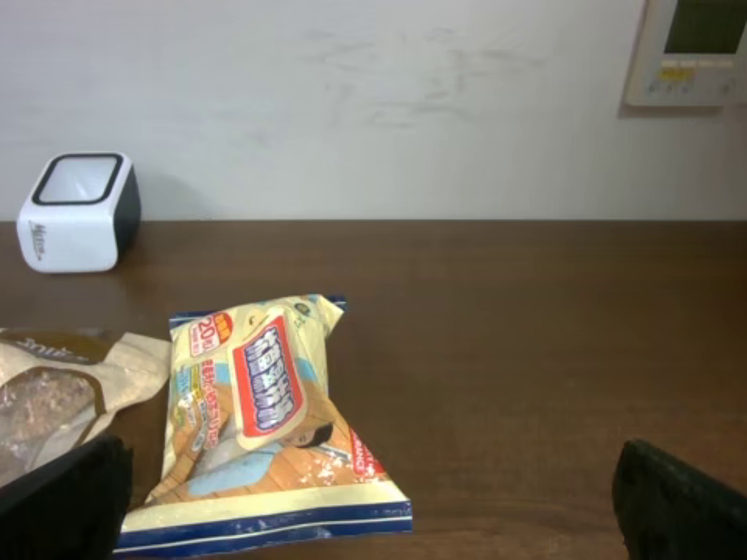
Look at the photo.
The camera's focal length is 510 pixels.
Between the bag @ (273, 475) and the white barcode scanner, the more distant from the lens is the white barcode scanner.
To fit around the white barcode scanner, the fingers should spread 117 millimetres.
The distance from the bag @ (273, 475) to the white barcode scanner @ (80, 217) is 370 millimetres.
